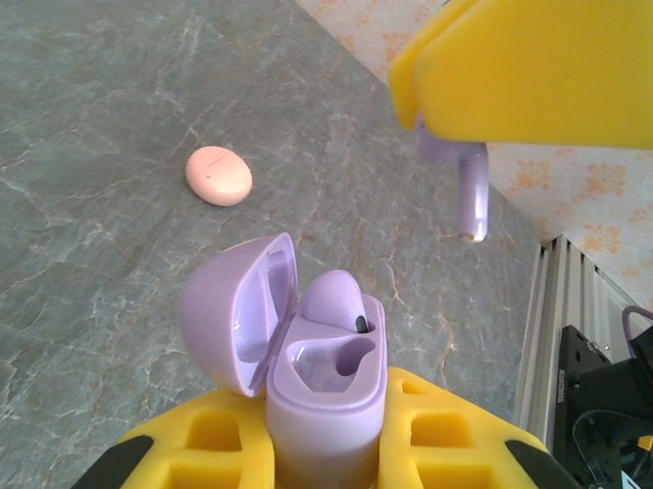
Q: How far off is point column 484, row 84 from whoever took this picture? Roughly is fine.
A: Point column 484, row 84 sits about 0.06 metres away.
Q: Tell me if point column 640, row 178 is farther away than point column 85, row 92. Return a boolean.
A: True
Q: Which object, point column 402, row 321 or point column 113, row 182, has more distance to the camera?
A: That would be point column 402, row 321.
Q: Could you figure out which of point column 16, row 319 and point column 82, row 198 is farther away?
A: It would be point column 82, row 198.
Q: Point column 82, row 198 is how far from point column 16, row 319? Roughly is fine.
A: Around 0.08 metres, point to point.
